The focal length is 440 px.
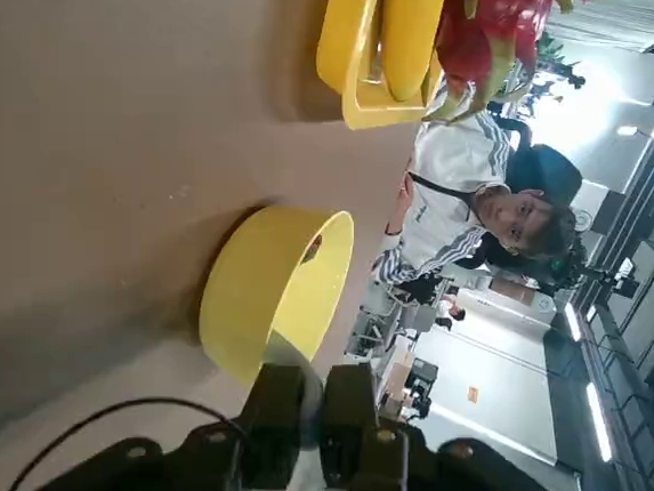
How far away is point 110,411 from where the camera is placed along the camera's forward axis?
19.6 centimetres

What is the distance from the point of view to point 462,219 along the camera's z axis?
1.303 m

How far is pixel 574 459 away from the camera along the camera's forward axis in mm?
5045

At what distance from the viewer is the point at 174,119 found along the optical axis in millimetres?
167

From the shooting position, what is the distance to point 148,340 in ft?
0.674

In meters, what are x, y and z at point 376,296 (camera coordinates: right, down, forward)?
(0.604, 0.623, 5.409)

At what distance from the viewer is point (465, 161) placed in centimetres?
124.9

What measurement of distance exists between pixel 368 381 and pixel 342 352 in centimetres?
58.7

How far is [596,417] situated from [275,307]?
5.515 m

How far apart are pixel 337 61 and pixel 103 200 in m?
0.142

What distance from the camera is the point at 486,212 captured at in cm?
125.7

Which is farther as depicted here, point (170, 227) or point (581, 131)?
point (581, 131)

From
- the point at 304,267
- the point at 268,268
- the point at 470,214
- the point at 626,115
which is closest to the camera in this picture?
the point at 268,268

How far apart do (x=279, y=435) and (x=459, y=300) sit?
6.999m

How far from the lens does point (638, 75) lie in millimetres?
4976

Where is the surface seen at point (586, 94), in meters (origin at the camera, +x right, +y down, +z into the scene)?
(3.106, -1.816, 5.132)

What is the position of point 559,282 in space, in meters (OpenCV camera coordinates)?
(1.065, 0.170, 1.969)

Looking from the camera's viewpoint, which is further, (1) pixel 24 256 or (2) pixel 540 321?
(2) pixel 540 321

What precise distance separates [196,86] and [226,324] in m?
0.110

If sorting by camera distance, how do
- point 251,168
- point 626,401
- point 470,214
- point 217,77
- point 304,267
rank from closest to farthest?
point 217,77, point 251,168, point 304,267, point 470,214, point 626,401

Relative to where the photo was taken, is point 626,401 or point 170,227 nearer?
point 170,227

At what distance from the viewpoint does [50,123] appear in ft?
0.406

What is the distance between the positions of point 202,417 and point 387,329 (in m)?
5.179
